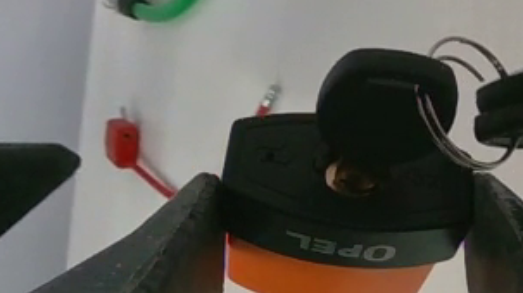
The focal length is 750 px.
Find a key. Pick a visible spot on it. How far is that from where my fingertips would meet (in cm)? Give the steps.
Where the fingertips would meet: at (345, 187), depth: about 14.9 cm
Key: at (371, 123), depth: about 12.2 cm
Forward = object depth - fingertip depth = 12.2 - 14.9 = -2.7 cm
Right of the fingertips: about 0.4 cm
Down from the fingertips: about -1.4 cm
Total distance = sqrt(forward^2 + right^2 + down^2) = sqrt((-2.7)^2 + 0.4^2 + (-1.4)^2) = 3.1 cm
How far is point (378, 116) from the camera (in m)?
0.121
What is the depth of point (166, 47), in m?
0.539
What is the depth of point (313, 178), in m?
0.131
